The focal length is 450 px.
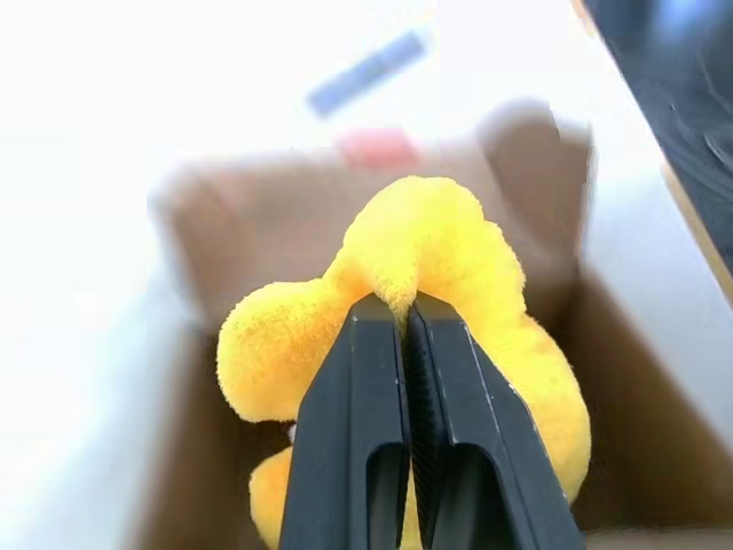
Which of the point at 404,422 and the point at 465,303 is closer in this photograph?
the point at 404,422

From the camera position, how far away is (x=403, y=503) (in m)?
0.063

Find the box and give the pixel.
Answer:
(229, 241)

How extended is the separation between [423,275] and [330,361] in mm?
36

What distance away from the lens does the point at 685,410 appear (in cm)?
16.5

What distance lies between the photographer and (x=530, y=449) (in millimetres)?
60

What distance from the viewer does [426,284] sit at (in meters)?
0.101

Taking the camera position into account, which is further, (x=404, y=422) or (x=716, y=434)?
(x=716, y=434)

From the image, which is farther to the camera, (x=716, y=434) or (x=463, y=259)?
(x=716, y=434)

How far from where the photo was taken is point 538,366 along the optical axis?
0.112 m

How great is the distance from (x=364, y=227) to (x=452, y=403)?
0.057 m

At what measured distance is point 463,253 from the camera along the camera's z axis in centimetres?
10.7

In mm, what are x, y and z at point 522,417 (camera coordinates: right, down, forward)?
(22, 20, 64)

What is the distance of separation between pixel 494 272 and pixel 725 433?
120 millimetres

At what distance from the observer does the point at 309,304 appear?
10.2cm

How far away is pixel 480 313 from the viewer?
108 mm

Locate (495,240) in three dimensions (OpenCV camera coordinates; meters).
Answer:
(0.033, -0.009, 0.115)
